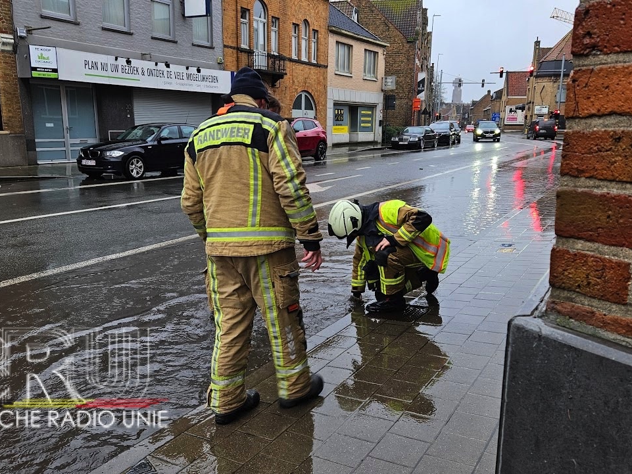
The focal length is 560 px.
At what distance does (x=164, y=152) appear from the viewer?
15785 millimetres

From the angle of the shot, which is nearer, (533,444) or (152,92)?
(533,444)

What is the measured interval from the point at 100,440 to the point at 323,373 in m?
1.40

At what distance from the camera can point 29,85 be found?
17955 millimetres

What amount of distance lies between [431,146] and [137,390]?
32.2 m

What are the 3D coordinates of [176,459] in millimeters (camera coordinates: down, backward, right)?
(1096, -2751, -688)

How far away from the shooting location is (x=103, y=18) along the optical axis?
20200 mm

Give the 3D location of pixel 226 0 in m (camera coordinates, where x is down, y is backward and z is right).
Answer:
(-10.63, -25.15, -4.03)

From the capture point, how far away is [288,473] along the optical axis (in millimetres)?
2595

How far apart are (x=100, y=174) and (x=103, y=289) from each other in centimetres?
1082

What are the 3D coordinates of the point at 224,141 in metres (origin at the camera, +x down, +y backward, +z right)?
(-0.51, -2.96, -0.49)

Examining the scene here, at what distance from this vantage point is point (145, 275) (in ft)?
20.1

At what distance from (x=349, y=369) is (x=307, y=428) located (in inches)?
31.9

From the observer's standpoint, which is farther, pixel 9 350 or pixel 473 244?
pixel 473 244

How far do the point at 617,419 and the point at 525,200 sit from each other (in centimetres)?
1121

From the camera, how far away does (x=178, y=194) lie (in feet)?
41.0

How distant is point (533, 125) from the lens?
168 ft

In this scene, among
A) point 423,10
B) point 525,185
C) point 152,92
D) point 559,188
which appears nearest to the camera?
point 559,188

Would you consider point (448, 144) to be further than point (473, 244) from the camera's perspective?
Yes

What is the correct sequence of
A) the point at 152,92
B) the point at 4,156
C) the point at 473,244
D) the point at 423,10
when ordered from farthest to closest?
the point at 423,10, the point at 152,92, the point at 4,156, the point at 473,244

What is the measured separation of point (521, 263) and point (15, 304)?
5.28 metres

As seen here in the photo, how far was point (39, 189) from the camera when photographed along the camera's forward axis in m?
13.2

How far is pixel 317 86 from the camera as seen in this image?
32502mm
